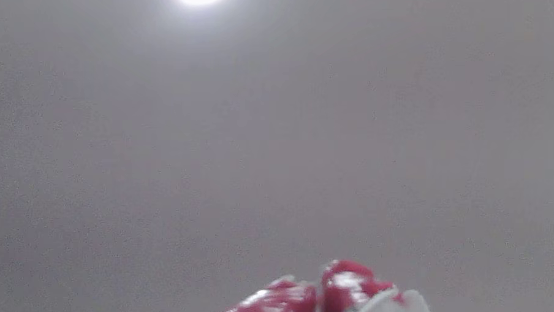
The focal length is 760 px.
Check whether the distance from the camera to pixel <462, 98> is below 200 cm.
yes

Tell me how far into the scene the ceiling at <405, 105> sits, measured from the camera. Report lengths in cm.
approximately 118.0 cm

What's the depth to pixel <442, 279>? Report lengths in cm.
approximately 114.8 cm

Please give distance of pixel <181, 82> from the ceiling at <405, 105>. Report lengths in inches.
approximately 13.8 in

